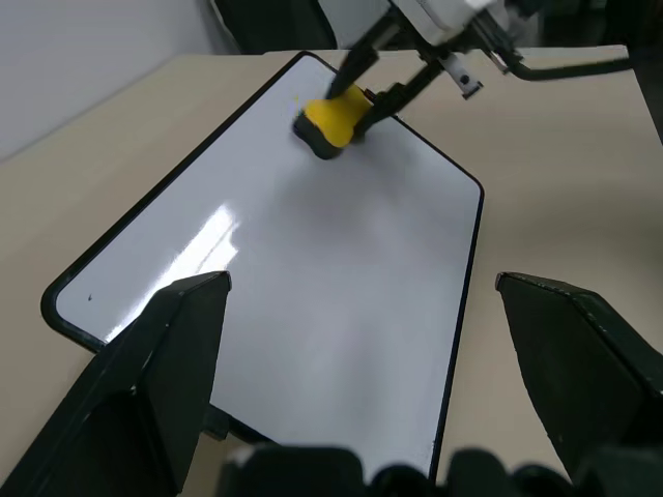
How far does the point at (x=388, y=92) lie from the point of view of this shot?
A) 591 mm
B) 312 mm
B
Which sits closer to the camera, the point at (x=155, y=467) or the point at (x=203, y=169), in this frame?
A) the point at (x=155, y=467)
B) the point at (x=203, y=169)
A
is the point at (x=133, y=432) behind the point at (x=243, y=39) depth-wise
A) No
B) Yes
A
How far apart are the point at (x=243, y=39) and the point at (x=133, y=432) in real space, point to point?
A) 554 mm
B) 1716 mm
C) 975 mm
C
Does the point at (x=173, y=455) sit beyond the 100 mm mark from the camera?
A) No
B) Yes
A
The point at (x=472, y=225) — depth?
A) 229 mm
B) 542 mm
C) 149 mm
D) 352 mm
D
